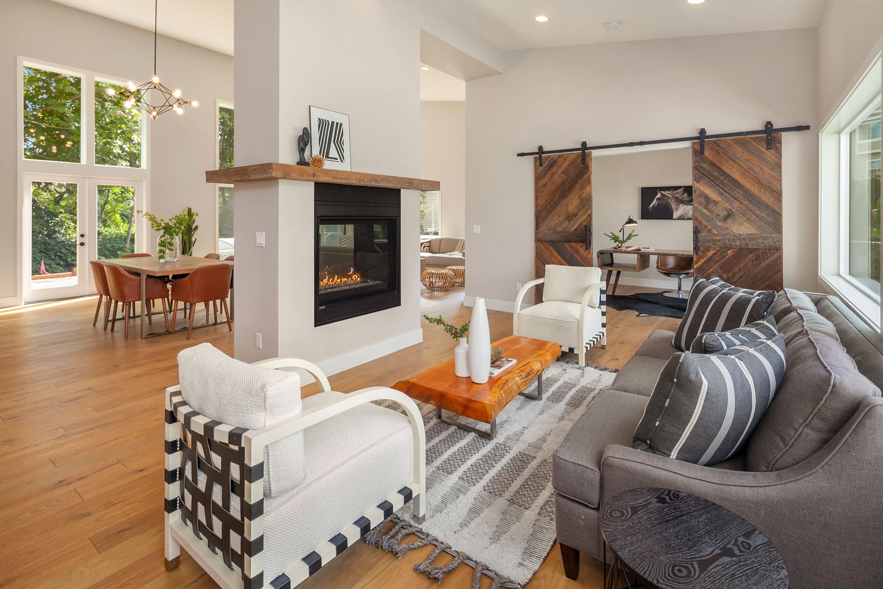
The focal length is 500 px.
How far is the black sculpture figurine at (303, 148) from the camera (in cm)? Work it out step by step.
Edges: (305, 126), (303, 166)
True span ≈ 27.9 cm
Span in pixels = √((305 - 303)² + (166 - 126)²) = 40 px
Distance = focal length · true span / span in pixels = 500 · 27.9 / 40 = 348.8 cm
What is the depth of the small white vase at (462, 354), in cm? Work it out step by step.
Edges: (460, 337), (463, 377)
True span ≈ 22.3 cm
Span in pixels = √((463 - 460)² + (377 - 337)²) = 40 px
Distance = focal length · true span / span in pixels = 500 · 22.3 / 40 = 278.8 cm
